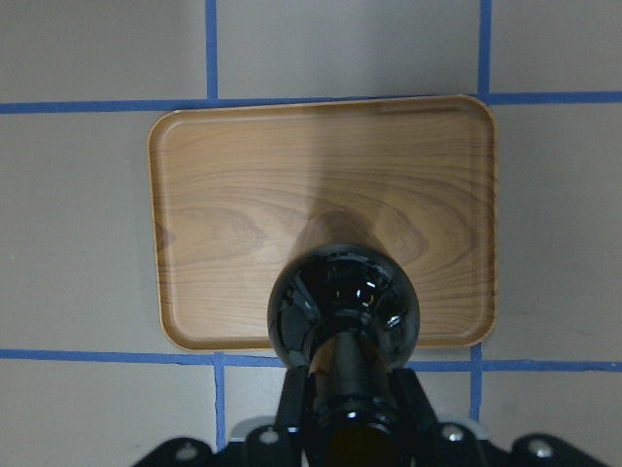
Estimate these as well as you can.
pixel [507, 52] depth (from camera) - 39 centimeters
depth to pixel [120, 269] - 43 centimeters
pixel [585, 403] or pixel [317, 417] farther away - pixel [585, 403]
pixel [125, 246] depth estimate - 43 centimeters
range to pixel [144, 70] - 41 centimeters
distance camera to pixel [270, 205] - 42 centimeters
